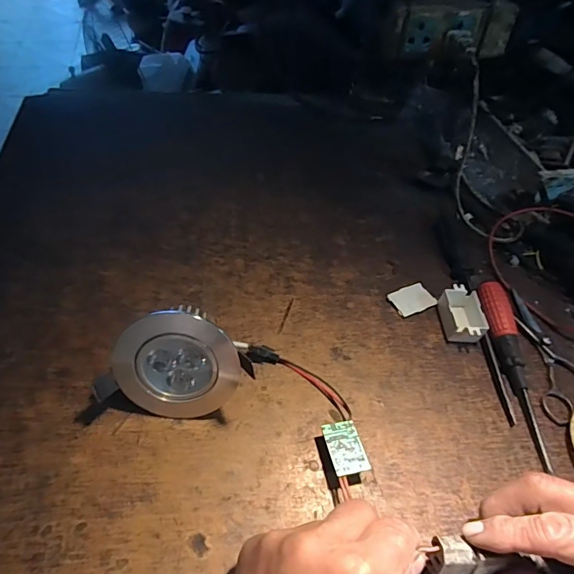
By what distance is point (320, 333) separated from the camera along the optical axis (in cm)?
37.0

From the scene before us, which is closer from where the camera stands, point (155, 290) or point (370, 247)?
point (155, 290)

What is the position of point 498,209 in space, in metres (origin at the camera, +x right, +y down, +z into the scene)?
(0.228, -0.084, 0.500)

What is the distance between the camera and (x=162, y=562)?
9.73 inches

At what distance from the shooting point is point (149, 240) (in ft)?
1.341

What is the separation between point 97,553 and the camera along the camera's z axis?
24.5cm

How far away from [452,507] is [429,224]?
0.279 meters

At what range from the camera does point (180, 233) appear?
1.377 feet

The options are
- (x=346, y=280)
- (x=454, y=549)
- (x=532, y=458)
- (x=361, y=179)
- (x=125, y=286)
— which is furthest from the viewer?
(x=361, y=179)

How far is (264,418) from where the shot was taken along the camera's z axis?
0.314 meters

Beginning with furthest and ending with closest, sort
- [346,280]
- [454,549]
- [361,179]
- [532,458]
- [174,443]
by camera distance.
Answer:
[361,179] → [346,280] → [532,458] → [174,443] → [454,549]

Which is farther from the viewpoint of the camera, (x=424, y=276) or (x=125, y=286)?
(x=424, y=276)

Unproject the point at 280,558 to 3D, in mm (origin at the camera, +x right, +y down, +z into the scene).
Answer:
(-3, 132, 208)

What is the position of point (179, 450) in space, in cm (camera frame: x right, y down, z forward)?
(-7.3, 11.1, 29.1)

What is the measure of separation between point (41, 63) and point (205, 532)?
8.367ft

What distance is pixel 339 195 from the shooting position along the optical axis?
1.624 ft

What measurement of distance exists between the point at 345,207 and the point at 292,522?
1.048ft

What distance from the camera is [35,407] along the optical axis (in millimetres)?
293

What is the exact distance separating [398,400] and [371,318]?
0.077 meters

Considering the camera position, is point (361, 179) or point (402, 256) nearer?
point (402, 256)

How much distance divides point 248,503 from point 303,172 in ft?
1.174

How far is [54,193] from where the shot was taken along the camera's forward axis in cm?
43.1

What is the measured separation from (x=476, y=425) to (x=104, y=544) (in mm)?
269
